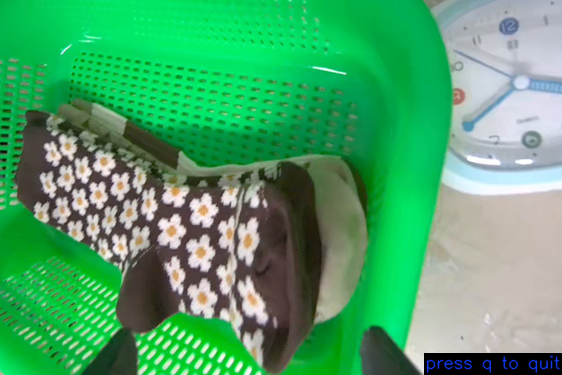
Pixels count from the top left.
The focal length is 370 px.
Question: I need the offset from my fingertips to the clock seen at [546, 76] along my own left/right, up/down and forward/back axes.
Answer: Right by 13.5 cm, up by 3.9 cm, forward by 10.2 cm.

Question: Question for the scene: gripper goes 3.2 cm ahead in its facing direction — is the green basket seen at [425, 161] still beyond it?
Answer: Yes.

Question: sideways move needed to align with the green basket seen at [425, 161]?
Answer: Right by 6.7 cm.

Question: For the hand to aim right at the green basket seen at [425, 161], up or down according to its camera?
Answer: Up.

